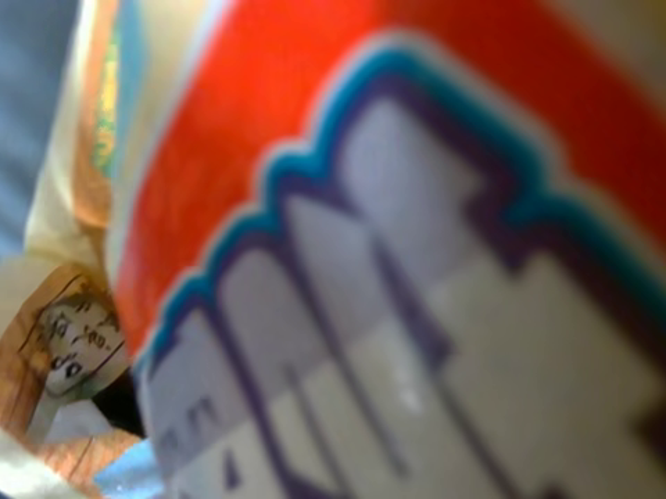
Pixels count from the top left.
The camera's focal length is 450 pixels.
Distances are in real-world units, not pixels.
Q: What is the direct line distance between the point at (4, 108) and the point at (24, 172)? Tell me briefly.
A: Around 14 millimeters.
Q: what is distance of the point at (4, 108) to the camera
Tell me briefly.
A: Looks like 94 millimeters.
Q: 200 millimeters: is the point at (4, 167) farther than that from the camera? Reply YES or NO.
A: NO.
Q: How much distance lies between the point at (9, 115) and the point at (2, 176), point to point? Tell me briefly.
A: About 16 millimeters, straight-line.
Q: Give me the depth of the point at (9, 115). Tell me briefly.
A: That's 94 millimeters.
